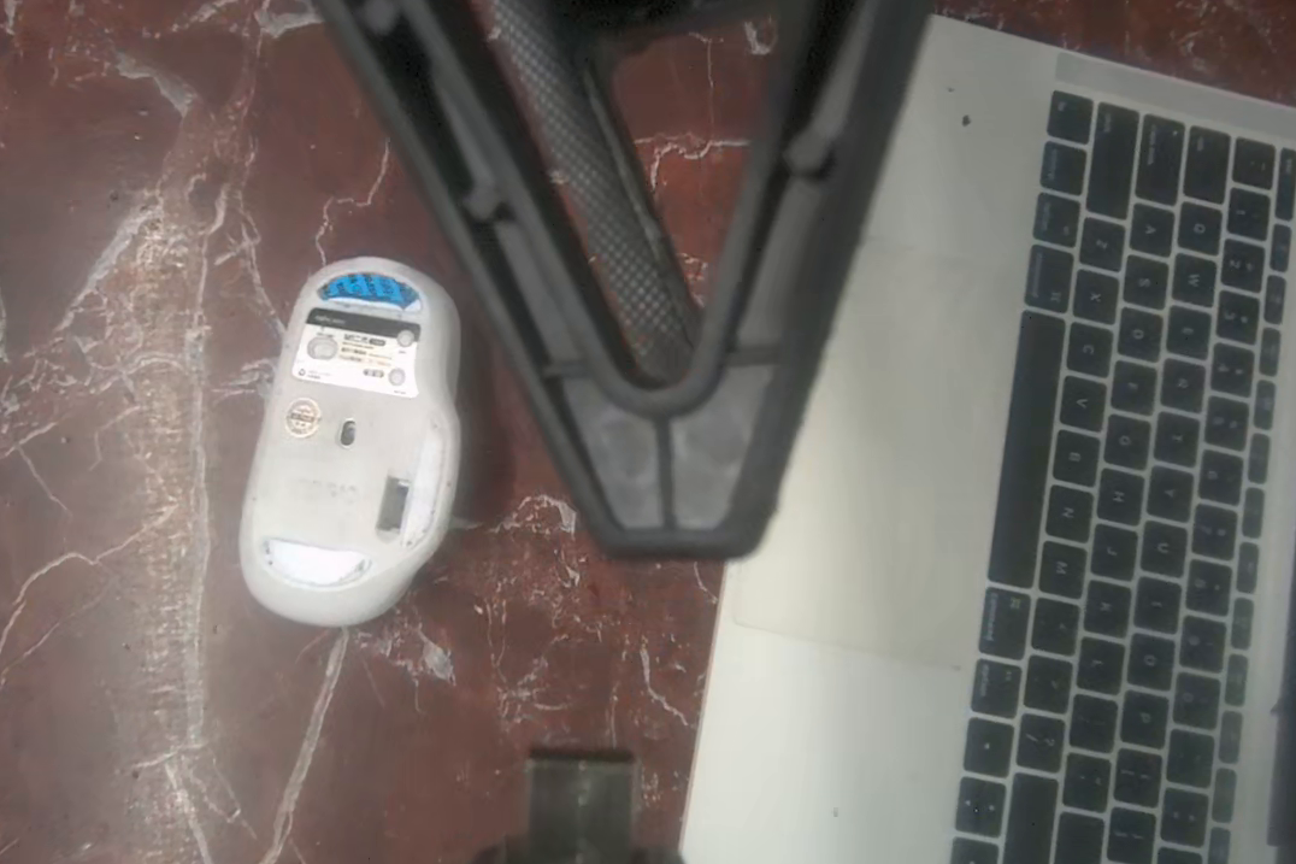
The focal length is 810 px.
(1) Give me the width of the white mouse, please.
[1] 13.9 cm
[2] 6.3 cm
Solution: [2] 6.3 cm
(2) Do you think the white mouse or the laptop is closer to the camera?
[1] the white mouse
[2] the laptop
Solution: [1] the white mouse
